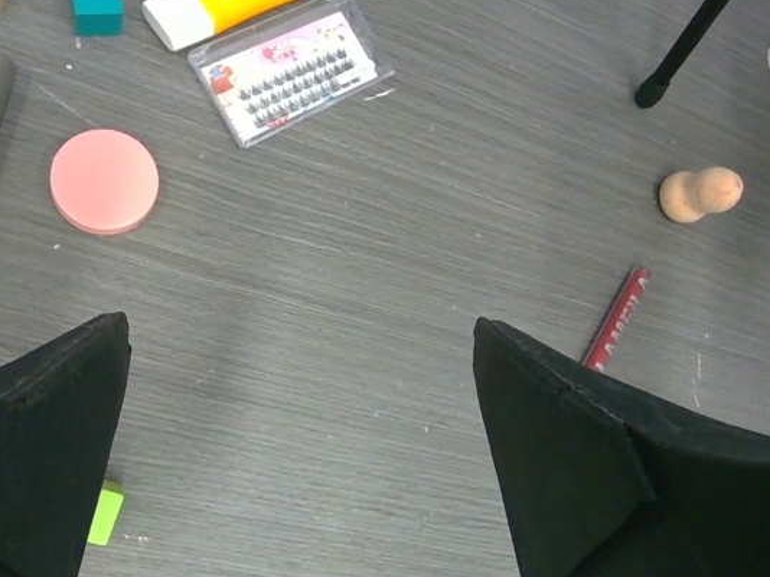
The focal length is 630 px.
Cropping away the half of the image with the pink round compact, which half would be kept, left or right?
Right
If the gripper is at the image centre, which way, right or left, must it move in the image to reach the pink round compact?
Left
